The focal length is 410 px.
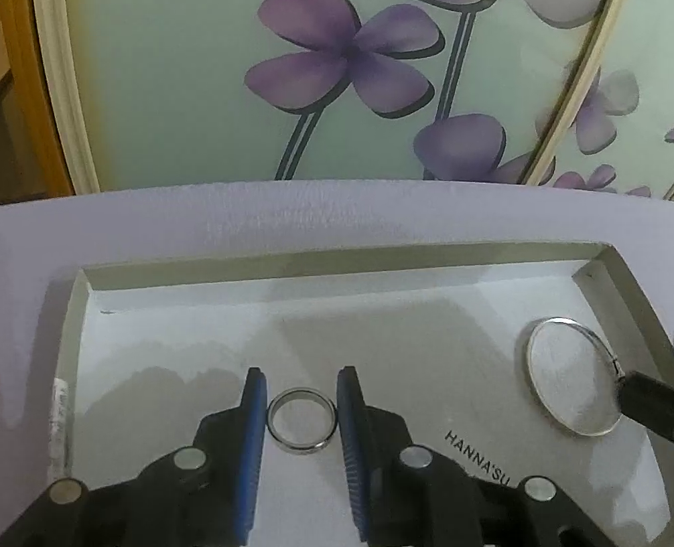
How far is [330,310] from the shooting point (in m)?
0.181

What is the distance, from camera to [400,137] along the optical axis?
25.09 inches

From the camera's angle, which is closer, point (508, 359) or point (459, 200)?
point (508, 359)

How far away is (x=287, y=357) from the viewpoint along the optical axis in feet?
0.538

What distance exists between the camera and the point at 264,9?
16.66 inches

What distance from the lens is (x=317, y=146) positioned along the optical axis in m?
0.615

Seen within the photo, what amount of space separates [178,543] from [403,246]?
15.4 centimetres

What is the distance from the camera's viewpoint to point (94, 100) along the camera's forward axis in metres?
0.446

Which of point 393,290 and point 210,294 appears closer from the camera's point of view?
point 210,294

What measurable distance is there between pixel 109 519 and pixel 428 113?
658 millimetres

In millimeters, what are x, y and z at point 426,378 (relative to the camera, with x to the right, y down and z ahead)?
(39, 45, 171)

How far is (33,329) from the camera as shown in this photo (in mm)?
147

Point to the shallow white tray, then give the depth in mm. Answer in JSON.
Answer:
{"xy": [460, 357], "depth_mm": 181}

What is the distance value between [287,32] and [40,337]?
463mm

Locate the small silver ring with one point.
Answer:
[302, 421]

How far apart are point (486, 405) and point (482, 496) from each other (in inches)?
4.17

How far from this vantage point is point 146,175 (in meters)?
0.568

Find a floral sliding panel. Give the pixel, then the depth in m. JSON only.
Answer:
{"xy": [371, 45], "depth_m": 0.498}

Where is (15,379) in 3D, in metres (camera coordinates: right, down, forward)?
(-0.135, 0.045, 0.131)

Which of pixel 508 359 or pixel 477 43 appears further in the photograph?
pixel 477 43
